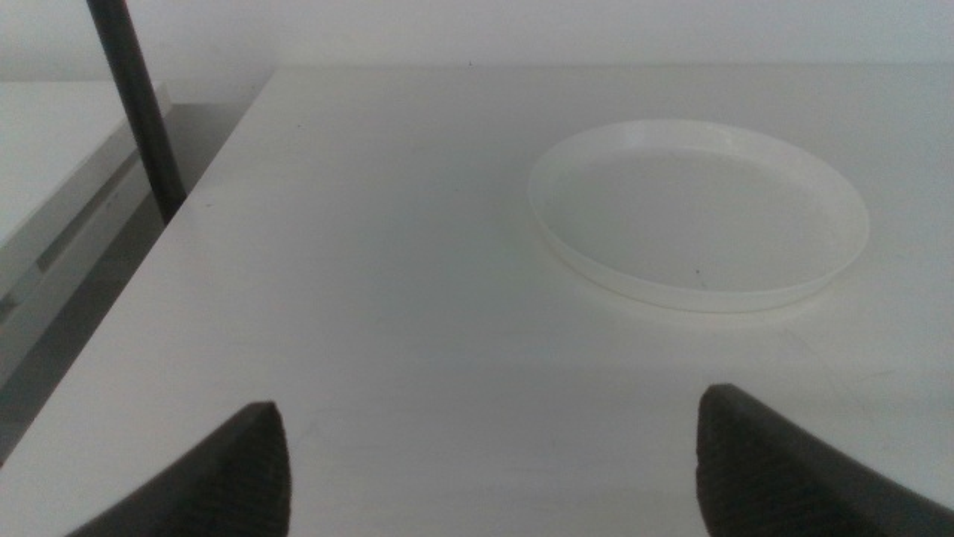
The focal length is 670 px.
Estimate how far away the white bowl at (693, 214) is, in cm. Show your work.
Actual span ≈ 18.1 cm
Edges: (530, 197), (866, 235)
Span in the image = √((866 - 530)² + (235 - 197)²) = 338 px
Depth = focal length × actual span / span in the image = 670 × 18.1 / 338 = 35.9 cm
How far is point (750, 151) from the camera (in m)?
0.442
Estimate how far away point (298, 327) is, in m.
0.330
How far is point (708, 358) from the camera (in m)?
0.309
